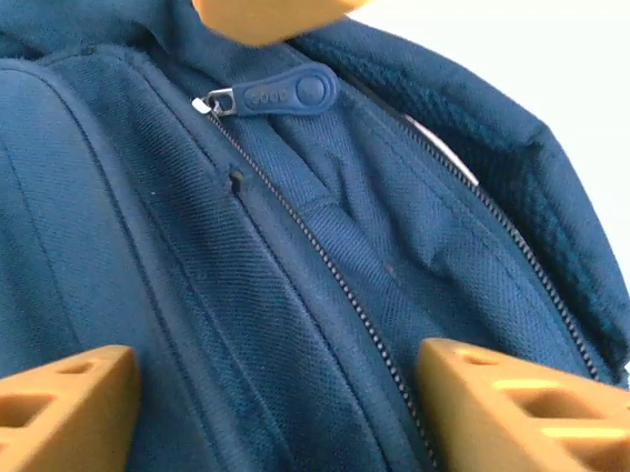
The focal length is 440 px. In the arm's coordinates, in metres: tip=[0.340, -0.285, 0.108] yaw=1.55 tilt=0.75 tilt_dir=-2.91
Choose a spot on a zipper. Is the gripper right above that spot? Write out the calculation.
Zipper: pixel (305, 89)
Going straight down, the gripper lands at: (279, 366)
Error right in the image ≈ 0.006 m
Error up in the image ≈ 0.067 m
Image right, in the arm's axes = (cos(yaw), sin(yaw)) = (cos(1.55), sin(1.55)) = (0.021, 1.000)
Image up, in the arm's axes = (-sin(yaw), cos(yaw)) = (-1.000, 0.021)
Move = error right · image right + error up · image up = 0.006 · (0.021, 1.000) + 0.067 · (-1.000, 0.021) = (-0.067, 0.007) m
Target = tip + move = (0.340, -0.285) + (-0.067, 0.007) = (0.273, -0.278) m
Length of the move = √((-0.067)² + 0.007²) = 0.067 m
Lined up (within 0.02 m)? 0.067 ≥ 0.02, so no
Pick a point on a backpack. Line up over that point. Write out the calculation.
Backpack: pixel (270, 217)
Going straight down, the gripper lands at: (279, 366)
Error right in the image ≈ -0.002 m
Error up in the image ≈ 0.032 m
Image right, in the arm's axes = (cos(yaw), sin(yaw)) = (cos(1.55), sin(1.55)) = (0.021, 1.000)
Image up, in the arm's axes = (-sin(yaw), cos(yaw)) = (-1.000, 0.021)
Move = error right · image right + error up · image up = -0.002 · (0.021, 1.000) + 0.032 · (-1.000, 0.021) = (-0.032, -0.001) m
Target = tip + move = (0.340, -0.285) + (-0.032, -0.001) = (0.308, -0.286) m
Length of the move = √((-0.032)² + (-0.001)²) = 0.032 m
Lined up before the move (within 0.02 m)? 0.032 ≥ 0.02, so no
